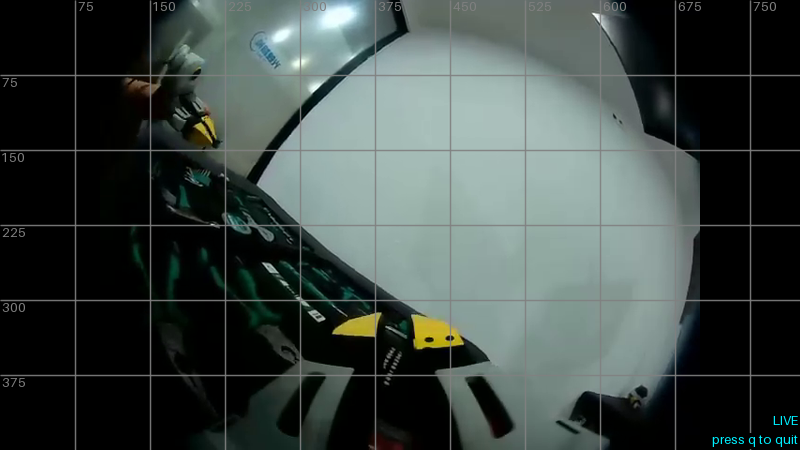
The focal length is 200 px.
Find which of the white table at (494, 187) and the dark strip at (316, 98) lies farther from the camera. the dark strip
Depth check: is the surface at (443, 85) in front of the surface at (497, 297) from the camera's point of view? no
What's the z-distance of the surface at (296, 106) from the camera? ~849 mm
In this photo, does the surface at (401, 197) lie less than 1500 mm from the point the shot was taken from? yes
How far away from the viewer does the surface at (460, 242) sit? ~592 mm
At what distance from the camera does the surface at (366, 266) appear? ~635 mm
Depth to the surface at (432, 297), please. ~569 mm
